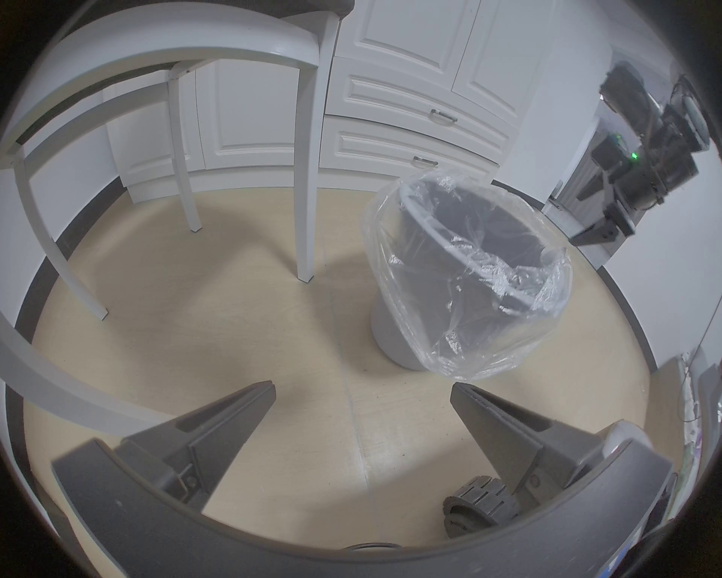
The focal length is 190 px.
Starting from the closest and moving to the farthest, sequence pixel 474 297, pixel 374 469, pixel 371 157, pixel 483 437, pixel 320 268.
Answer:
pixel 483 437
pixel 474 297
pixel 374 469
pixel 320 268
pixel 371 157

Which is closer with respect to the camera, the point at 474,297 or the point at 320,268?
the point at 474,297

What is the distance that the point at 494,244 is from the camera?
0.820 feet

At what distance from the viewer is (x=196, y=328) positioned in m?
0.278

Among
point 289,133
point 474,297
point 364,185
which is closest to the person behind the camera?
point 474,297

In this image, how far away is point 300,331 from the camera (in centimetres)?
32.3

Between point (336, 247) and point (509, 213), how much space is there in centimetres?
37.7

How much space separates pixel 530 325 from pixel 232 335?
1.307 ft

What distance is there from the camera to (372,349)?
329 millimetres

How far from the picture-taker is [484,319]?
0.133 metres

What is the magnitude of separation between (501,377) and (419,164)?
75.5 centimetres

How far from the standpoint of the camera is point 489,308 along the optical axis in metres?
0.127

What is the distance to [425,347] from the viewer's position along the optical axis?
169 mm

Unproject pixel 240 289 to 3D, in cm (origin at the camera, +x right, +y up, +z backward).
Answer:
(-23.8, 0.2, -34.8)

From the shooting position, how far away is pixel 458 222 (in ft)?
0.878

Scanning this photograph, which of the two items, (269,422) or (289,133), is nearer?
(269,422)

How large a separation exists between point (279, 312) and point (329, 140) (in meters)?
0.575

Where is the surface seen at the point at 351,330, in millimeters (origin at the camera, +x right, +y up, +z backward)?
(-17, -71, -345)

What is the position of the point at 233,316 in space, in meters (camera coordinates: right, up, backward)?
(-0.229, -0.046, -0.310)

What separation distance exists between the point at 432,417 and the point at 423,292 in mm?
241

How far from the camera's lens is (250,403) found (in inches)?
2.75

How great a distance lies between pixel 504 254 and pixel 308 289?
0.348 meters

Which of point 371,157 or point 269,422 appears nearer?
point 269,422
